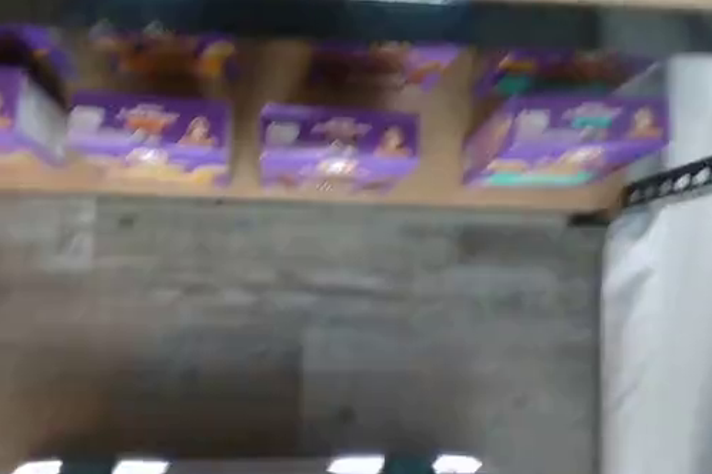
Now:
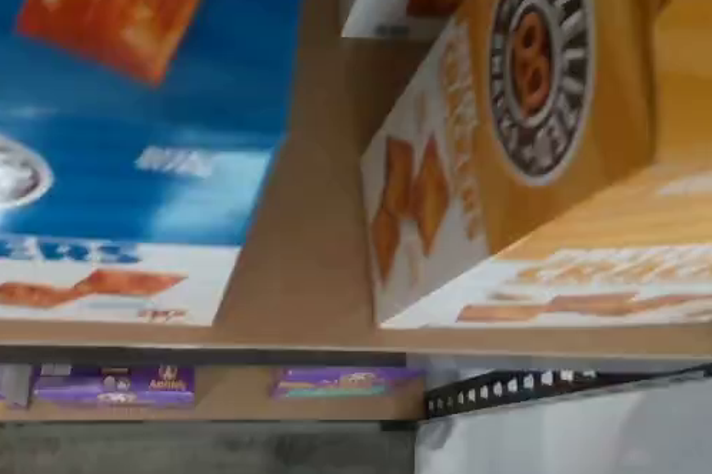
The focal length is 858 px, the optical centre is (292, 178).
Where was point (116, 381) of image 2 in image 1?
[343, 146]
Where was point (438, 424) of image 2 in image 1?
[635, 216]
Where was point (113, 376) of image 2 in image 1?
[341, 140]
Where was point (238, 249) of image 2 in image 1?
out of view
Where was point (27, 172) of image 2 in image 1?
out of view
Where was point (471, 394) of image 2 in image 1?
[699, 176]
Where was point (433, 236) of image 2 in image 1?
out of view
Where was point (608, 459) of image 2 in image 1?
out of view
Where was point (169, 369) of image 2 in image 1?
[393, 136]
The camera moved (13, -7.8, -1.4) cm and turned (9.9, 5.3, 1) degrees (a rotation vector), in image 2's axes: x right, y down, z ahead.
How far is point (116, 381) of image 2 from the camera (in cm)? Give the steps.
In image 1: (343, 146)
Lens distortion: small
Without the rotation = (343, 146) rotated by (-9.9, -5.3, -1) degrees = (264, 295)
Parallax in x = 264 - 116 = 148 px
Pixels from centre = 264 - 292 = -28 px
Depth = (focal length * move right - pixels from centre * move ahead) / parallax = (858 * 13 - (-28) * (-1.4)) / 148 = (11154 - 39.2) / 148 = 11114.8 / 148 = 75.1 cm
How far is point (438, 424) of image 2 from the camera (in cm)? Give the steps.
In image 1: (635, 216)
Lens distortion: small
Without the rotation = (635, 216) rotated by (-9.9, -5.3, -1) degrees = (554, 358)
Parallax in x = 554 - 438 = 116 px
Pixels from centre = 554 - 292 = 262 px
Depth = (focal length * move right - pixels from centre * move ahead) / parallax = (858 * 13 - 262 * (-1.4)) / 116 = (11154 - (-366.8)) / 116 = 11520.8 / 116 = 99.3 cm
